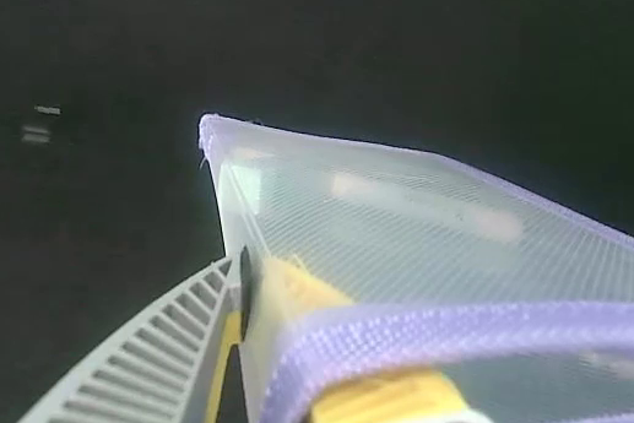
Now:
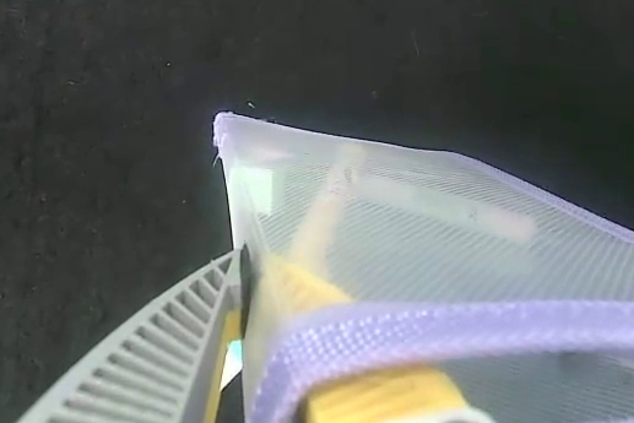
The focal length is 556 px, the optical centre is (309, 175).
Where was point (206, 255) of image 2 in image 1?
hidden
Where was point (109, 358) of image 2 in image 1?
on the gripper
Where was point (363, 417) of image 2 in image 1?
on the gripper
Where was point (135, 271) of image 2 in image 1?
hidden
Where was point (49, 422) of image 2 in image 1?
on the gripper
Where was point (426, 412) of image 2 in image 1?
on the gripper
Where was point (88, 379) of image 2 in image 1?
on the gripper
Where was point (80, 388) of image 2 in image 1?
on the gripper
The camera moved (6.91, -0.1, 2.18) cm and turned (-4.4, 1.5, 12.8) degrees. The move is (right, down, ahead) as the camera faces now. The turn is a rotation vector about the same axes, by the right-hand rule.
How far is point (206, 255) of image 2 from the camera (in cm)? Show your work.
Match in image 1: hidden, so can't triangulate
Depth ≈ 28.2 cm
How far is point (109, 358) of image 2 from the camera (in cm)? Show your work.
Match in image 1: it moves with the camera, so can't triangulate
Depth ≈ 9.6 cm
